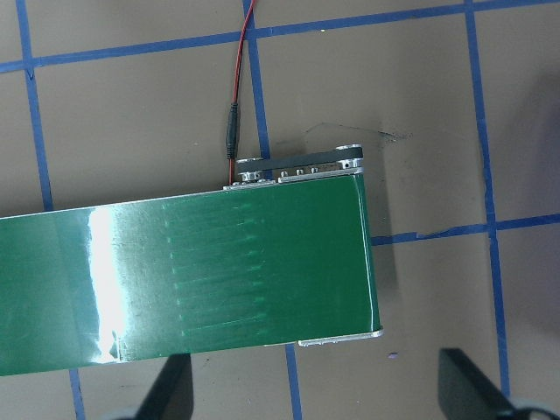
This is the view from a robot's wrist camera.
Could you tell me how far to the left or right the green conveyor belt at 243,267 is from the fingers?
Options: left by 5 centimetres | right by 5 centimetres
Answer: left by 5 centimetres
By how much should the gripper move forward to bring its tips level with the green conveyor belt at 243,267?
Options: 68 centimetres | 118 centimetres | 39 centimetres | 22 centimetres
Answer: 22 centimetres
